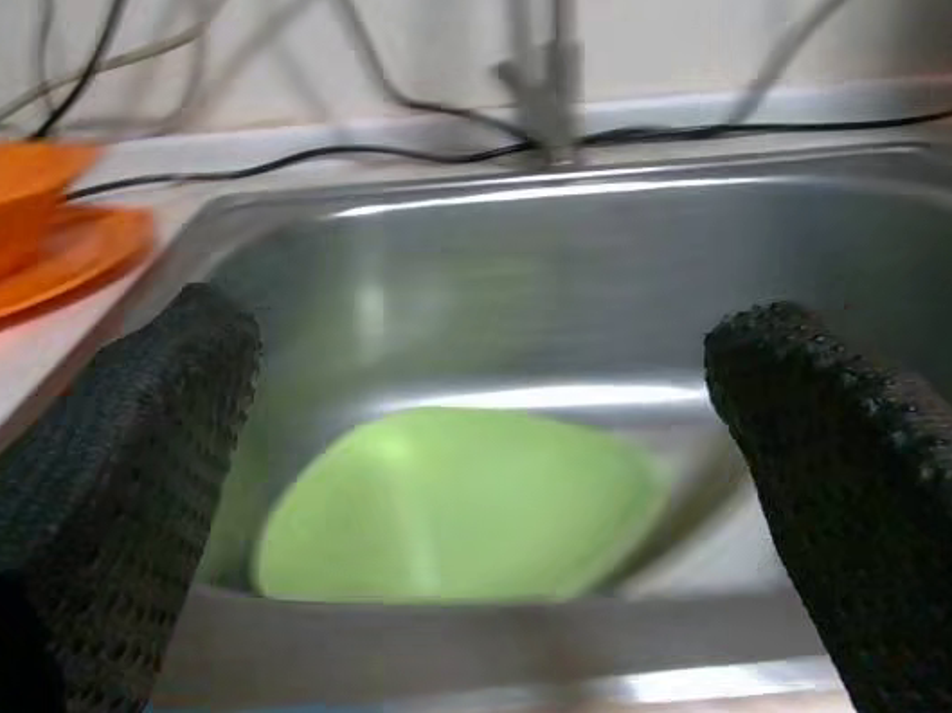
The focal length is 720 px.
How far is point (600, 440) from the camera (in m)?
0.47
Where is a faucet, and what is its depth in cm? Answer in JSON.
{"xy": [542, 90], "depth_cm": 49.0}
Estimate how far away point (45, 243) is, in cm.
44.8
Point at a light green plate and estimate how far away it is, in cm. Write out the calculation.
Position in the image: (434, 505)
Opposite edges: (278, 505), (663, 505)
Apparent span = 663 - 278 = 385 px
Real span ~ 23.8 cm
Depth = focal length * real span / apparent span = 720 * 23.8 / 385 = 44.5 cm
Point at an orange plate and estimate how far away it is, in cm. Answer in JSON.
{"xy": [90, 240], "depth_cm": 44.9}
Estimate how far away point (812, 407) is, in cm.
7.8
